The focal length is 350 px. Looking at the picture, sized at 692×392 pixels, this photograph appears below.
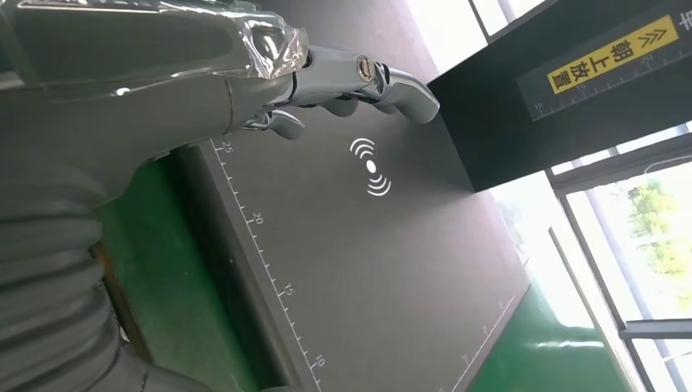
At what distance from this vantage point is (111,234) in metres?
0.187
